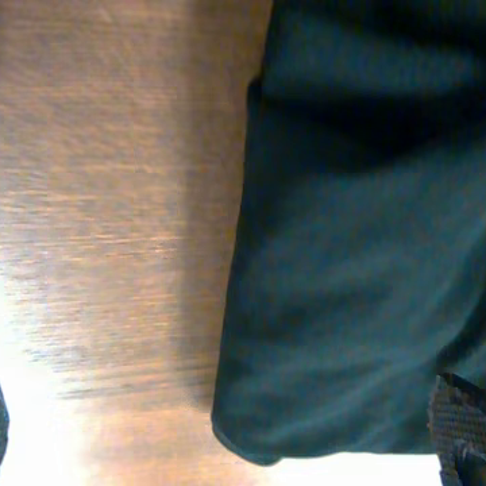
range to the large plain black fabric garment at (443, 245) from gripper tips: 0.12 meters
